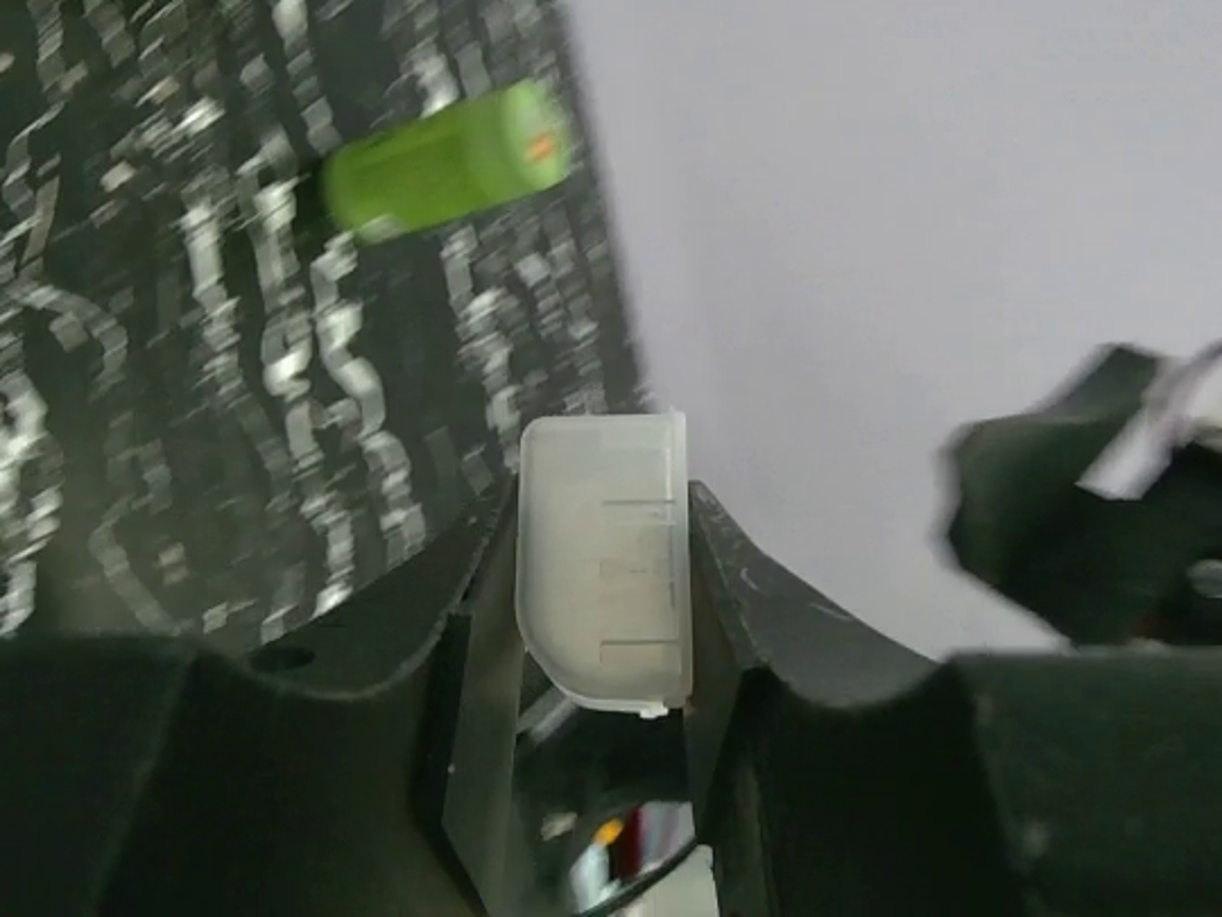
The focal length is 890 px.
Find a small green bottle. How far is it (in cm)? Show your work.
Position in the image: (494, 148)
Edge pixels: (326, 204), (567, 124)
Span in the image = sqrt((567 - 326)^2 + (204 - 124)^2) = 254 px
Actual span ≈ 12.3 cm
Distance from the camera = focal length * actual span / span in the image = 890 * 12.3 / 254 = 43.1 cm
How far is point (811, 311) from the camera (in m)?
0.784
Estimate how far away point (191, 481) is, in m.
0.324
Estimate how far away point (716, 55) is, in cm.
79.9
